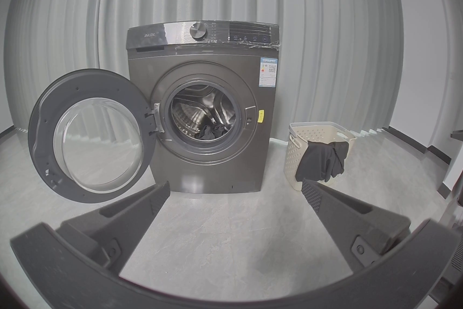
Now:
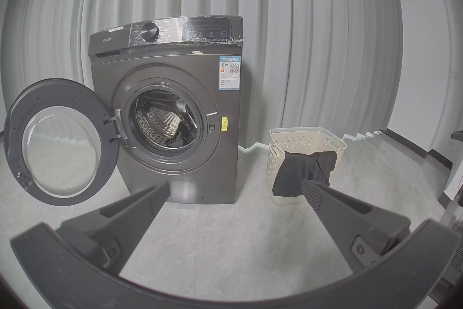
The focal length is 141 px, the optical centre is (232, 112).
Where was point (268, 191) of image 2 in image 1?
[288, 179]
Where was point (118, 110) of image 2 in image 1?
[157, 104]
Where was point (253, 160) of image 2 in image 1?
[270, 154]
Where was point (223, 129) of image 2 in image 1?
[259, 121]
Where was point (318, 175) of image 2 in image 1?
[334, 161]
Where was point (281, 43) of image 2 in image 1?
[295, 45]
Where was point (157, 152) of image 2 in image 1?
[191, 144]
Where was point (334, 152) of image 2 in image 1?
[346, 142]
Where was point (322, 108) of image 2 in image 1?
[330, 105]
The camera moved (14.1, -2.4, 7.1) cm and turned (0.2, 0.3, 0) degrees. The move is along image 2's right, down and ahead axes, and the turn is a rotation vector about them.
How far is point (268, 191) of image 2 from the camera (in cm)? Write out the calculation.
Match in image 1: (288, 179)
Lens distortion: too large to triangulate
Depth by eye ≈ 75.1 cm
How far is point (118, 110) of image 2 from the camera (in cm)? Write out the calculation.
Match in image 1: (157, 104)
Lens distortion: too large to triangulate
Depth by eye ≈ 46.8 cm
